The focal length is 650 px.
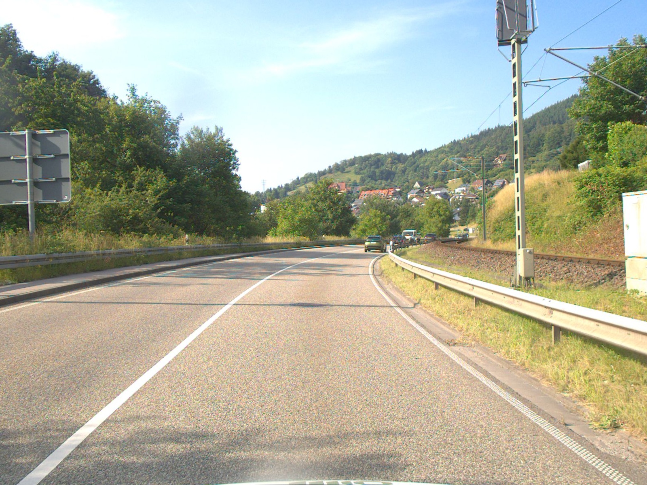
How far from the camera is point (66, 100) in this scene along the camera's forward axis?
3164 centimetres

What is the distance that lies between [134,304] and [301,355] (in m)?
6.54

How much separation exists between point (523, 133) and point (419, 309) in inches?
169

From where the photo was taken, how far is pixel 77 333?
9802mm

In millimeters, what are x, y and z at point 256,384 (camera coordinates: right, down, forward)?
(-710, 1418, 6850)

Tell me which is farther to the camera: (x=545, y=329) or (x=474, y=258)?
(x=474, y=258)

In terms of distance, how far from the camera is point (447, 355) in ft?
29.5

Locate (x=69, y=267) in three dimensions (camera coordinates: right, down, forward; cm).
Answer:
(-811, 76, 2064)

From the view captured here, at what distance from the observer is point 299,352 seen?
344 inches

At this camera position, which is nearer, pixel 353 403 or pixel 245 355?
pixel 353 403

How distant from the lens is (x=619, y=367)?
22.0ft

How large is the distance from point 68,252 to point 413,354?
13960mm

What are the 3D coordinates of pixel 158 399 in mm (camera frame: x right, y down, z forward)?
(-1565, 1417, 6144)

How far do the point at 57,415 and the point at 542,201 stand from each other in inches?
2125

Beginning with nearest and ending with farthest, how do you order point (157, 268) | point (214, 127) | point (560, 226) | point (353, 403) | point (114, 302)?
point (353, 403), point (114, 302), point (157, 268), point (560, 226), point (214, 127)

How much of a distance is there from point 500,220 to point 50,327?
55895 mm

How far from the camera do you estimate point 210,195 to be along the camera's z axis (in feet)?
142

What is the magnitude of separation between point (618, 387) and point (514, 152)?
908 centimetres

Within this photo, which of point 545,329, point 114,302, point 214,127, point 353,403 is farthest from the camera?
point 214,127

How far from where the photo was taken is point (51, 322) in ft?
35.8

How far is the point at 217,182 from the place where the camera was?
1930 inches

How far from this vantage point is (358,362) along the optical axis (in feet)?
27.0
